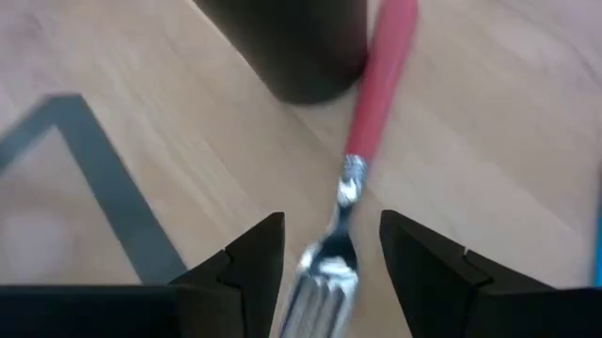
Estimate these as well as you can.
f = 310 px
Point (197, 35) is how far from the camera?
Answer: 195 millimetres
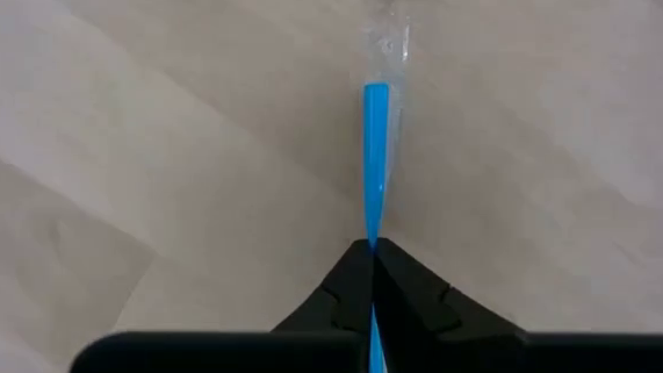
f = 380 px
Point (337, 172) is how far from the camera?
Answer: 112 millimetres
